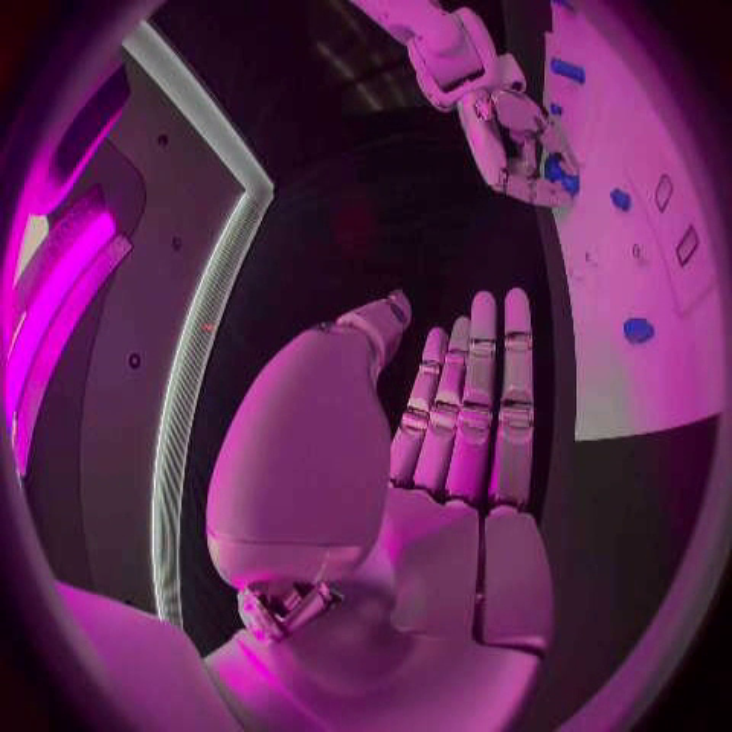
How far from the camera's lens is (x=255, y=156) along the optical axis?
3.986ft

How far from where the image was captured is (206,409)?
3.482 feet

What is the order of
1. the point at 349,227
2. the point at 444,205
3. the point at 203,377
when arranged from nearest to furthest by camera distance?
the point at 444,205 → the point at 349,227 → the point at 203,377

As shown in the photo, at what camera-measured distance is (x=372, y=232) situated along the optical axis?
80.1cm

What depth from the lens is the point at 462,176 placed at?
0.677 m

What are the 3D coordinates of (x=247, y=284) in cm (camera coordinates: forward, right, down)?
(115.5, -79.2, -42.2)

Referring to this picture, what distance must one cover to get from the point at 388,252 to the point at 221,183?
1.511m

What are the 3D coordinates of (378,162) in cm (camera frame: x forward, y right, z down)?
(90.7, 4.7, -88.1)

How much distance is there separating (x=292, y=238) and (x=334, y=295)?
537 millimetres

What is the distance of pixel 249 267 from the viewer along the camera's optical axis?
121.0cm

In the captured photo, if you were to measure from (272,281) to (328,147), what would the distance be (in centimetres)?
84.5

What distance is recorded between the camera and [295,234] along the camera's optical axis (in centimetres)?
105.2

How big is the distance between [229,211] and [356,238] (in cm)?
121.3

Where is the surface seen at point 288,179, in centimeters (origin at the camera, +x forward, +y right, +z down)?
(134.3, -66.4, -122.2)

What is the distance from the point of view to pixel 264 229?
4.154 feet

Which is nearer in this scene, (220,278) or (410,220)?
(410,220)

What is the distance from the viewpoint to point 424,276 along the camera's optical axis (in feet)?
2.162

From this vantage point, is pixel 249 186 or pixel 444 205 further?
pixel 249 186

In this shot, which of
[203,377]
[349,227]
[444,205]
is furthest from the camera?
[203,377]

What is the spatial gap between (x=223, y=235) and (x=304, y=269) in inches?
35.47

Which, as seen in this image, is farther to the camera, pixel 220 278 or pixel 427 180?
pixel 220 278

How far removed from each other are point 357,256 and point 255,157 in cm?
144.2

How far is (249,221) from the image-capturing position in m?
1.298
